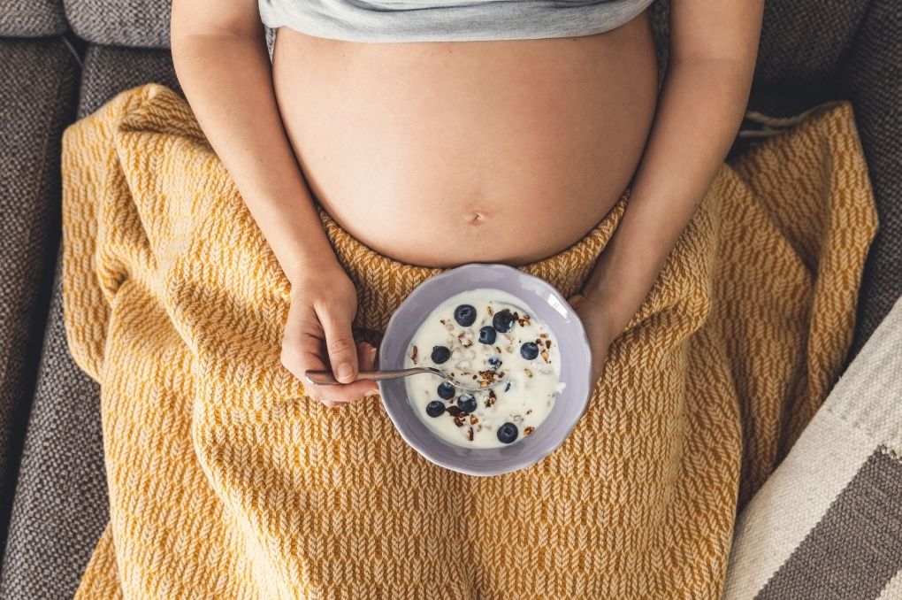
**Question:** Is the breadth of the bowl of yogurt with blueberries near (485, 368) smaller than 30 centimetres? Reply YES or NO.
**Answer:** YES.

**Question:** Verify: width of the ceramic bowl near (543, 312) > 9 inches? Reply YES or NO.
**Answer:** NO.

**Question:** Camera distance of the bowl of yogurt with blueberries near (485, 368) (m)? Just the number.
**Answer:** 0.752

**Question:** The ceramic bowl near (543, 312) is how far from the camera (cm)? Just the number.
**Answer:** 76.3

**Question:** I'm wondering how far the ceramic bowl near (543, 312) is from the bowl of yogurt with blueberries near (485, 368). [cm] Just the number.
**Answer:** 6.1

